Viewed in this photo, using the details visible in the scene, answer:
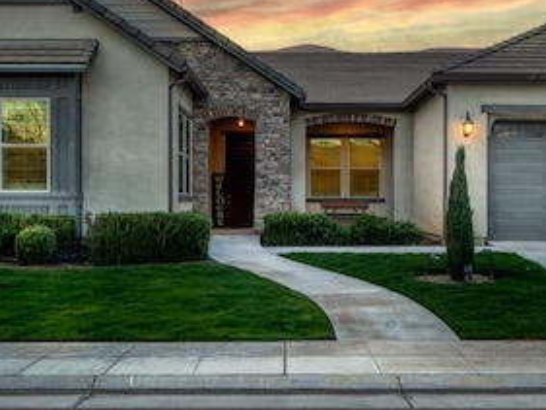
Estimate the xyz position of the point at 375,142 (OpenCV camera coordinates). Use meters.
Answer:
(3.31, -1.99, 23.94)

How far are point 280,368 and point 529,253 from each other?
972 cm

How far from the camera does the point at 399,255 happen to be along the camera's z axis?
15825 millimetres

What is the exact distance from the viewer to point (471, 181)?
58.7 ft

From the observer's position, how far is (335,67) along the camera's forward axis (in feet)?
88.5

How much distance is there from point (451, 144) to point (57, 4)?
964cm

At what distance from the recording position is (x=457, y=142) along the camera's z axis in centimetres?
1802

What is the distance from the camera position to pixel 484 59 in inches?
727

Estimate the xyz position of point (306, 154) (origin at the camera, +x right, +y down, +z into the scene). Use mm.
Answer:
(1044, -1562, 23304)

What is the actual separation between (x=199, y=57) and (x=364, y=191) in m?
6.67

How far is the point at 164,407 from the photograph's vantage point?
6.58 m

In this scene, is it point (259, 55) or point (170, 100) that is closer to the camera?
point (170, 100)

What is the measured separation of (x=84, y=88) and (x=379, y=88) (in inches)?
428

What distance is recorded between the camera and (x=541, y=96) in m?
18.0

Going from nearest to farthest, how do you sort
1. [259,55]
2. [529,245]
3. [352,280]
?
[352,280] → [529,245] → [259,55]

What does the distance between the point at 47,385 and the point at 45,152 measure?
10107 millimetres

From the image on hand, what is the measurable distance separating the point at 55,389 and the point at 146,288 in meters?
4.85

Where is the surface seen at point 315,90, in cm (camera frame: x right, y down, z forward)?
(138, -366, 2400)

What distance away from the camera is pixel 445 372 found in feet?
24.1

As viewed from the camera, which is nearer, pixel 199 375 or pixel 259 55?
pixel 199 375

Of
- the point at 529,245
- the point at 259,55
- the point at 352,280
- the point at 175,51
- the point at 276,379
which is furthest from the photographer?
the point at 259,55

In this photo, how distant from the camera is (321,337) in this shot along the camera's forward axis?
29.5ft
